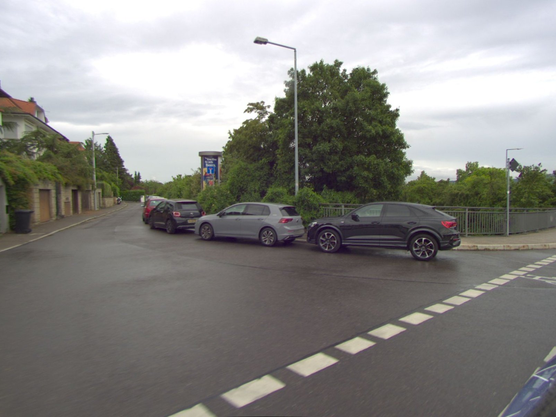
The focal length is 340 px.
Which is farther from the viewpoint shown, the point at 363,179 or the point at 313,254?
the point at 363,179

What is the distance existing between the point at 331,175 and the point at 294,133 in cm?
340

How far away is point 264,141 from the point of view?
20260mm

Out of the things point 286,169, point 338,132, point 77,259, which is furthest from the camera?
point 286,169

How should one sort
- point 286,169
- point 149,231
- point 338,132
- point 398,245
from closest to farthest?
point 398,245, point 149,231, point 338,132, point 286,169

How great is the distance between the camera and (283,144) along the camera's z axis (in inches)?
697

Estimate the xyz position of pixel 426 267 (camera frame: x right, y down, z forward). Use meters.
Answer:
(3.63, 1.37, 8.56)

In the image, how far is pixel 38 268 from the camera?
773 cm

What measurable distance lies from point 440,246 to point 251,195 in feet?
35.6

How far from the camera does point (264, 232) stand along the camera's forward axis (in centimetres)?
1166

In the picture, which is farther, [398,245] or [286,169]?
[286,169]

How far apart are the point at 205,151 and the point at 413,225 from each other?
16301 mm

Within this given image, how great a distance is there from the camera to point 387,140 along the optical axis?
1623 centimetres

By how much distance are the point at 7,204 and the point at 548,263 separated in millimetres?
20773

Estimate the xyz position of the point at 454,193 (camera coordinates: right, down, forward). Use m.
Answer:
(22.40, -1.82, 44.54)

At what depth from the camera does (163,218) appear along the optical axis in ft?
50.2

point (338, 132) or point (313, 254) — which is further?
point (338, 132)

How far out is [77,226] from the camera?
61.8 ft

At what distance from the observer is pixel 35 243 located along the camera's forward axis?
1229cm

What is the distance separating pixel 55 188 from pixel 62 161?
13.8 ft

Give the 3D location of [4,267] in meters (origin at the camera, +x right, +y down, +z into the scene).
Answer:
(-6.44, 1.33, 7.95)

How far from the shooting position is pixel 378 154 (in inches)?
767

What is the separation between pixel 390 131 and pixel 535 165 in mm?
29870
